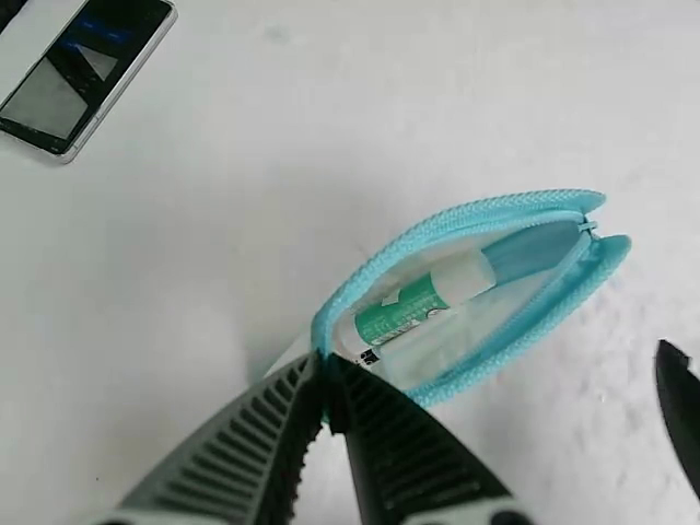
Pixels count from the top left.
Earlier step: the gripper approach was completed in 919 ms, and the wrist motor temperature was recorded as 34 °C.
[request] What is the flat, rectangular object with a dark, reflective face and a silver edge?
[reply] It is a smartphone.
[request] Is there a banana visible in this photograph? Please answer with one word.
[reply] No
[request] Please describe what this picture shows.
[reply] The picture shows black gripper fingers at an open pouch with light blue zip edging, which contains a white tube with a green label, on a white surface with a smartphone at the upper left.
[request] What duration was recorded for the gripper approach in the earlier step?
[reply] The gripper approach was recorded as taking 919 ms.
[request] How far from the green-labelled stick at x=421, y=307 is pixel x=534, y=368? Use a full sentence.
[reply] The vector from pixel x=534, y=368 to the green-labelled stick at x=421, y=307 has a length of 13.5 centimeters.
